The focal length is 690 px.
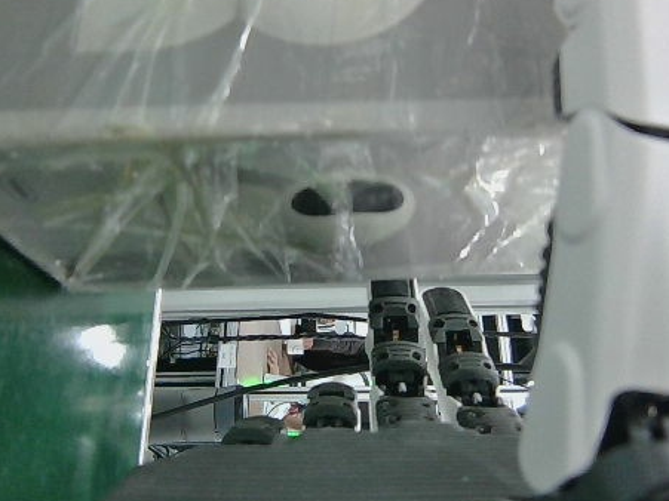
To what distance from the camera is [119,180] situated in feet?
0.382

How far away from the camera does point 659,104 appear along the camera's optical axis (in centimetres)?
6.6

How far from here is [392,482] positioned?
8.6 cm

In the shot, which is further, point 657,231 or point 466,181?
point 466,181

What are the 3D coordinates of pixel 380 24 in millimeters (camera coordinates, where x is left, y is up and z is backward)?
(-7, 35, -107)

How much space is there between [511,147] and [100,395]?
6.74 inches

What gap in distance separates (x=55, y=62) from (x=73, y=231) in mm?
41

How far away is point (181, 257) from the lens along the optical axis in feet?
0.503

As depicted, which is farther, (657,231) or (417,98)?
(417,98)

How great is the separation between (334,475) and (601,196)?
0.048 m

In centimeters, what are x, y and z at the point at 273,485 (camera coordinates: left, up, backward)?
(0.8, -3.0, -8.7)

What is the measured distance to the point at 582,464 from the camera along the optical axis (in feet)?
0.216

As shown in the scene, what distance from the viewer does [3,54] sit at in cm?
10.8

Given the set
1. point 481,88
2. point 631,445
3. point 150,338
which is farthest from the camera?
point 150,338

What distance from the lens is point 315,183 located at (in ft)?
0.388

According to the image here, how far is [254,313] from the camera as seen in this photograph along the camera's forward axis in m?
0.472

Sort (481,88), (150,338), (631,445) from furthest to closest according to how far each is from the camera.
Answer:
(150,338), (481,88), (631,445)

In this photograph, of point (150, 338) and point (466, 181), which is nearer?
point (466, 181)

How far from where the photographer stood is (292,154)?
108mm

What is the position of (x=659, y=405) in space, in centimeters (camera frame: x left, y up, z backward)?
(-3.0, -1.4, -6.3)

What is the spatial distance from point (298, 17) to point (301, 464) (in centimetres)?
6.7
